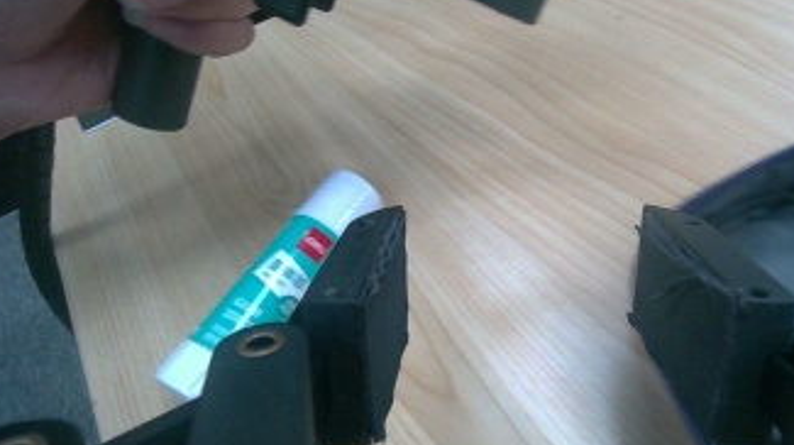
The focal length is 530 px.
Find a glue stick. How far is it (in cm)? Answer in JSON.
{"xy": [267, 292], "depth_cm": 17.8}
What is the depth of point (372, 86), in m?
0.291
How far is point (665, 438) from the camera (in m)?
0.153
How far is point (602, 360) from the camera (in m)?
0.171
